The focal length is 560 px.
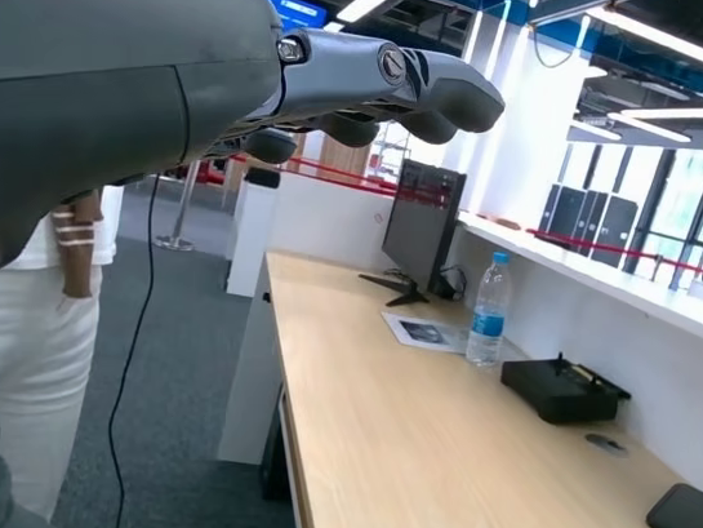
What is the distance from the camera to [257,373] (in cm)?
179.4

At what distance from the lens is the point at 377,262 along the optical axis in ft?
5.774

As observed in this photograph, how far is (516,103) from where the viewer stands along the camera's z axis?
4744 mm

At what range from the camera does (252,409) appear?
5.949 feet

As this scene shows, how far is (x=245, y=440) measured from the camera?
1830 millimetres

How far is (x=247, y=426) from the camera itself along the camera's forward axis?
1.821 m
